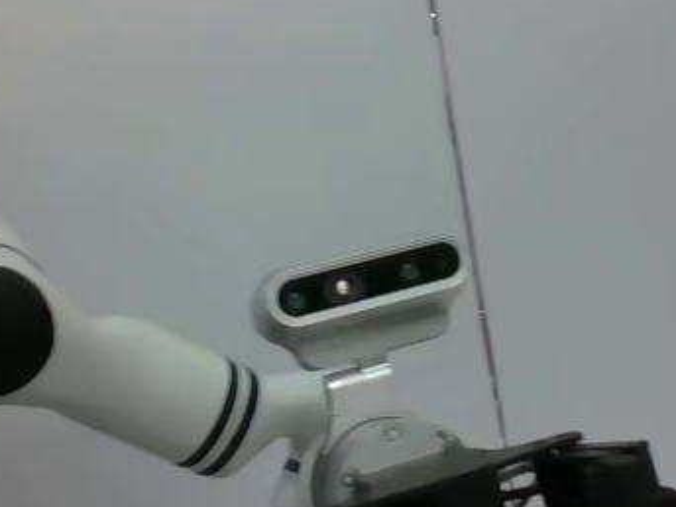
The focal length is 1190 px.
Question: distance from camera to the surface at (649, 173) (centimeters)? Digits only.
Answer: 86.9

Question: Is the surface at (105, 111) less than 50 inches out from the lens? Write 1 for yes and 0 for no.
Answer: 1

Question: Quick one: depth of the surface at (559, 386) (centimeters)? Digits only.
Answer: 88.5

